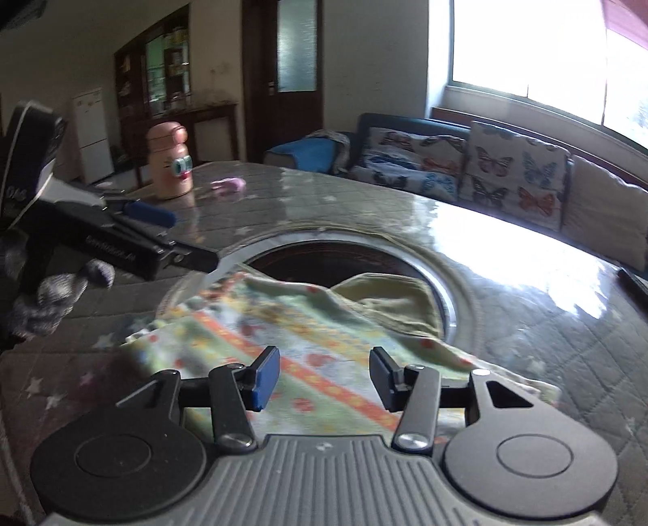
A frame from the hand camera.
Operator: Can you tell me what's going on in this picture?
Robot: A black gripper is held over a table with a crumpled patterned cloth on it, while another gripper, a pink bottle and a sofa by a bright window can be seen beyond.
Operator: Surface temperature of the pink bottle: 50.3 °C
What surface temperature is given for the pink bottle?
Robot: The pink bottle's surface temperature is given as 50.3 °C.
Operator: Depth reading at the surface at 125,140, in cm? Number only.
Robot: 377.4
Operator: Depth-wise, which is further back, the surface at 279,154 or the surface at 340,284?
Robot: surface at 279,154
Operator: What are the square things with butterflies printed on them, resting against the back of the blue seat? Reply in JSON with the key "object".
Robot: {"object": "cushions"}
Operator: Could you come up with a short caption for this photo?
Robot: A gripper reaches toward a colourful cloth on a living room table.
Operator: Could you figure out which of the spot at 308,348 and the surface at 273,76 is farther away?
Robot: surface at 273,76
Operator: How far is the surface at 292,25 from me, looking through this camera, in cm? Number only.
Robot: 199.5
